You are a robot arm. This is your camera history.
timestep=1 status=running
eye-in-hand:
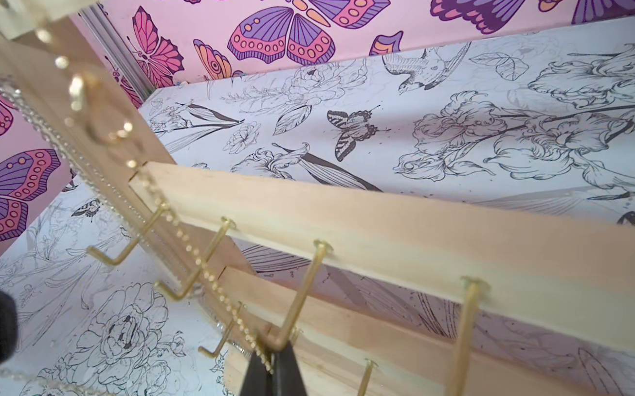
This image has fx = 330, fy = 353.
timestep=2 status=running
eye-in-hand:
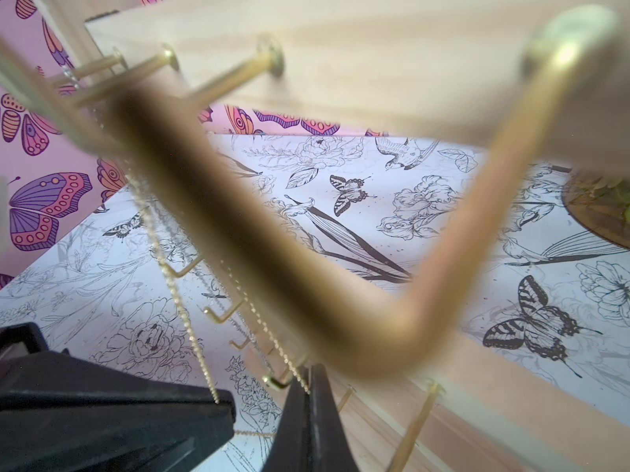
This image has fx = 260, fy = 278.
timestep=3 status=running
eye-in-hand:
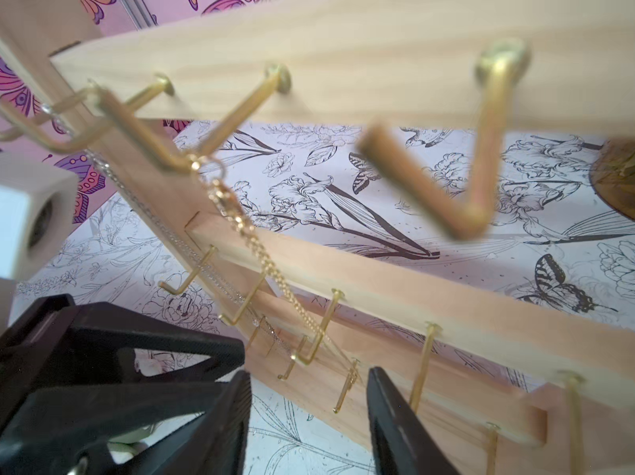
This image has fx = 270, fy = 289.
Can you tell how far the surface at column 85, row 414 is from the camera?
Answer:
0.090 m.
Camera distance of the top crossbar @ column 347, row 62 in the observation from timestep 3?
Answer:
0.060 m.
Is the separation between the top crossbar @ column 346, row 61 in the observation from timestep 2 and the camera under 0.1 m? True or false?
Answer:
True.
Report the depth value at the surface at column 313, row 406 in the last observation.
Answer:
0.247 m.
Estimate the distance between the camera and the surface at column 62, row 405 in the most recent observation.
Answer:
0.090 m.
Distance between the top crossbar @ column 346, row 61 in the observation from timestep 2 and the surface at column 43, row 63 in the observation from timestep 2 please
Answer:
0.767 m.
